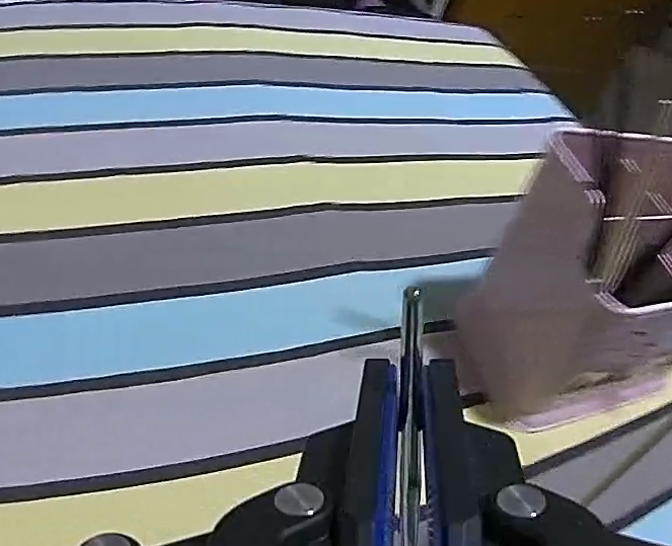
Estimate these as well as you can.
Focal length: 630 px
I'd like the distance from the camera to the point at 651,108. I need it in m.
2.441m
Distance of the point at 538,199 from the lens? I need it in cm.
30.5cm
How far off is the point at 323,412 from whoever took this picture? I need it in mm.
316mm
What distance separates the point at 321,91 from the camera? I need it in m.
0.521m
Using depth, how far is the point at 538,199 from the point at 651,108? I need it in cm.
258.5cm
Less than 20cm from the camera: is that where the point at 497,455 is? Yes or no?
Yes
